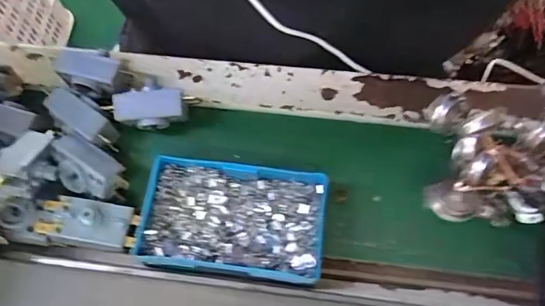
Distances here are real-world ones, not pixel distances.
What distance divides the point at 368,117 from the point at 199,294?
17.0 cm

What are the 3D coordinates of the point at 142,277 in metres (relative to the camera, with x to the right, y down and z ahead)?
(-0.080, 0.076, 0.274)

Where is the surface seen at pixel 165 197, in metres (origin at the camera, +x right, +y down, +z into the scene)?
(-0.071, 0.030, 0.298)

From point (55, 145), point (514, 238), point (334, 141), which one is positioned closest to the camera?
point (514, 238)

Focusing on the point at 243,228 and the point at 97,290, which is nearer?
the point at 97,290

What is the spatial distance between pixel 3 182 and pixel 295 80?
0.21 m

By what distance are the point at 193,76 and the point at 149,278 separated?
153mm

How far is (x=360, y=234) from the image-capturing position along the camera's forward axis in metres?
0.30

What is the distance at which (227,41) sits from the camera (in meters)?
0.36

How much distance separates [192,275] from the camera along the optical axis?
0.28 meters

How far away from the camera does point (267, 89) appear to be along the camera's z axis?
1.113 feet

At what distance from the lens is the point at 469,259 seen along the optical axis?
0.28m

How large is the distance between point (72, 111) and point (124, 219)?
8.8 centimetres

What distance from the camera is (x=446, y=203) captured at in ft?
0.90

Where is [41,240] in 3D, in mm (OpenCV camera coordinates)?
(-150, 57, 289)

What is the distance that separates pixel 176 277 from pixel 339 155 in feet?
0.46

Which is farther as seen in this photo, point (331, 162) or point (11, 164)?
point (331, 162)

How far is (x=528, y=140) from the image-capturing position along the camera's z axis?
248 millimetres

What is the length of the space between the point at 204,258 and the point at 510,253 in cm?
18.7

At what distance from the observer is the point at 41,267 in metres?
0.28

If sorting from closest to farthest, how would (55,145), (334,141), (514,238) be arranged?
1. (514,238)
2. (55,145)
3. (334,141)

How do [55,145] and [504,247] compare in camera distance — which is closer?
[504,247]

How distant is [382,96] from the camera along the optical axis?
1.082 ft
